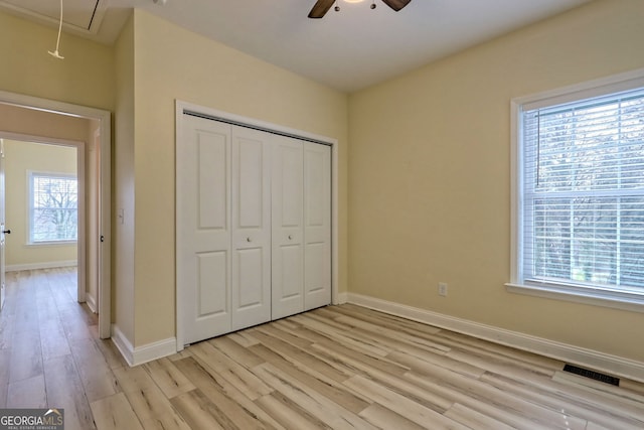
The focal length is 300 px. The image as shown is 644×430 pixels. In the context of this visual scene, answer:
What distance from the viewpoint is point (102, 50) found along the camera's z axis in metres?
2.77

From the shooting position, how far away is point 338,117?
3961mm

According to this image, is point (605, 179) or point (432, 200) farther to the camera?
point (432, 200)

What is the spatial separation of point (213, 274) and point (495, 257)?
2593 mm

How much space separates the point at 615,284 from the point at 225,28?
3671 mm

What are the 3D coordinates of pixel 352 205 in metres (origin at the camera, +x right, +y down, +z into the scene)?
(0.41, -0.12, 4.01)

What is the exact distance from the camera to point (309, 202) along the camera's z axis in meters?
3.68

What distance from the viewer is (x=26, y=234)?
6.31 metres

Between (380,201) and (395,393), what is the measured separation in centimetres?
217

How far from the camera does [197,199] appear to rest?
2711 millimetres

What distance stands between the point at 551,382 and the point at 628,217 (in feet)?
4.26

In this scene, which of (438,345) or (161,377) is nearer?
(161,377)

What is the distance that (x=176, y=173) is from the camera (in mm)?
2545

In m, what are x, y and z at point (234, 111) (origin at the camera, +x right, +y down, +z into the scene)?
(-0.84, -1.00, 2.94)

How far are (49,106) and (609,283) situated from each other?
15.1ft

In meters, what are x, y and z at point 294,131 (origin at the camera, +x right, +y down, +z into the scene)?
(-0.31, -0.95, 3.45)

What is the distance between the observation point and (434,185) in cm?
318

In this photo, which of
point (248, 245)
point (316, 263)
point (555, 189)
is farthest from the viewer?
point (316, 263)

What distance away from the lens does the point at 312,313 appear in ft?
11.7

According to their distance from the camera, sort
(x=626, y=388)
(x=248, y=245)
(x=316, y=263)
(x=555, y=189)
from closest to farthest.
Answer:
(x=626, y=388) → (x=555, y=189) → (x=248, y=245) → (x=316, y=263)

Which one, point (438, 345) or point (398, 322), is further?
point (398, 322)

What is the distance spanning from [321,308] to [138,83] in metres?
2.96

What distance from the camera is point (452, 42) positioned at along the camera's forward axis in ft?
9.20
